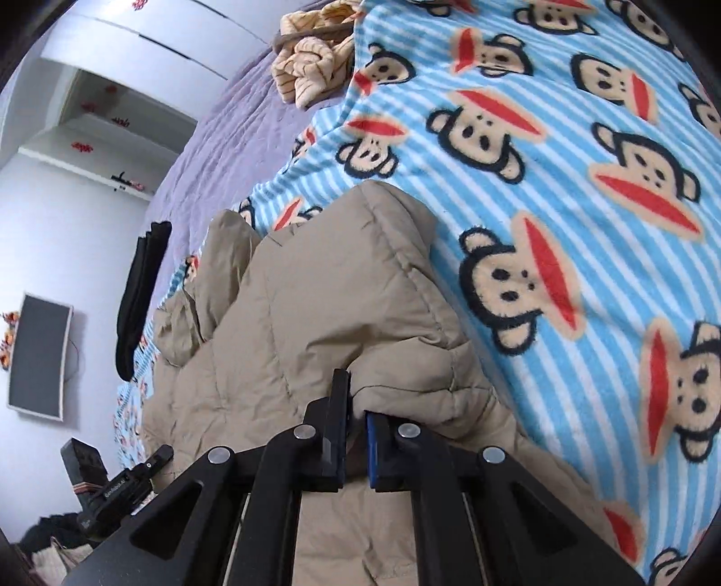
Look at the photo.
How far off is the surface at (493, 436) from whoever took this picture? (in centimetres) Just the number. 10.2
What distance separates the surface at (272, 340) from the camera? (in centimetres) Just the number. 18.5
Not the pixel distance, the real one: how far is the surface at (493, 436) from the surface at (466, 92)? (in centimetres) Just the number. 22.1
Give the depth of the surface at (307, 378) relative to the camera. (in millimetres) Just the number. 152
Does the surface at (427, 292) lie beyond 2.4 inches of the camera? yes
